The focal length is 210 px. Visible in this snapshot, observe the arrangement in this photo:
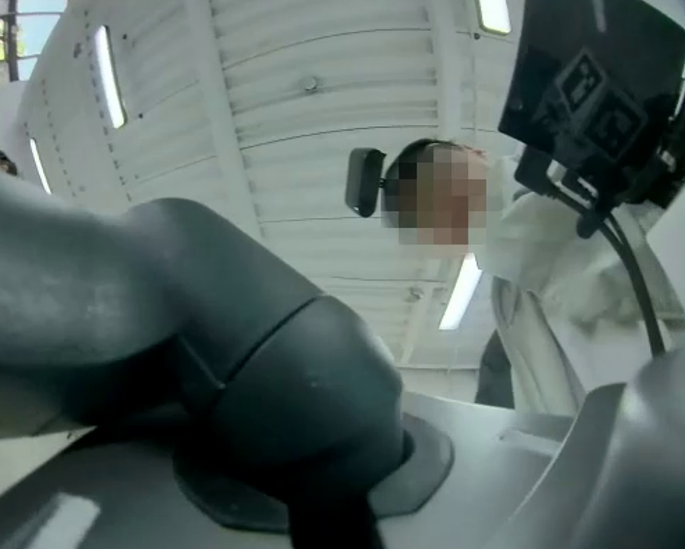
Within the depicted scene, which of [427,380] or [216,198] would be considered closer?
[216,198]

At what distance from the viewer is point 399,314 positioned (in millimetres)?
2439

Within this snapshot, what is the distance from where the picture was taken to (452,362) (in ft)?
9.125

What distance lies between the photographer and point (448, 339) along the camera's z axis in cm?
255.6

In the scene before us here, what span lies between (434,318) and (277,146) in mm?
2368

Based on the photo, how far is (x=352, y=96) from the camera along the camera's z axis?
1.253m

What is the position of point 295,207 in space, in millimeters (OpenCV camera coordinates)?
(-413, -605, 1806)

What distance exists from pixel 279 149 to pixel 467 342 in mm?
3023

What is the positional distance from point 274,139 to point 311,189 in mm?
514

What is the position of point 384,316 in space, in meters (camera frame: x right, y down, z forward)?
(0.499, 0.490, 2.482)

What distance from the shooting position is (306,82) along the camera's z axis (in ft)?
3.923

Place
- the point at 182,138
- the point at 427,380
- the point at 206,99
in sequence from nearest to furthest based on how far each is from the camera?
the point at 206,99 → the point at 182,138 → the point at 427,380

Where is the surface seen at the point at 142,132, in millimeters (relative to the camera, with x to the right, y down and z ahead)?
(-2007, -1539, 1336)

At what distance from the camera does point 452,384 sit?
2.664 m

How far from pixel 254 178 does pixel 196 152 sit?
0.656 m

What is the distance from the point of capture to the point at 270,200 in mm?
1781

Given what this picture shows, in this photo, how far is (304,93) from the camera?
4.086 feet

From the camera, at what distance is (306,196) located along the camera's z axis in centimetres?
174.0

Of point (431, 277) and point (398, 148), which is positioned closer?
point (398, 148)

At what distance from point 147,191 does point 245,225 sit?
1.407 meters

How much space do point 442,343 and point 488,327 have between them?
23.75 inches

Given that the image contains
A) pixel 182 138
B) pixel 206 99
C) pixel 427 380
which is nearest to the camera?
pixel 206 99
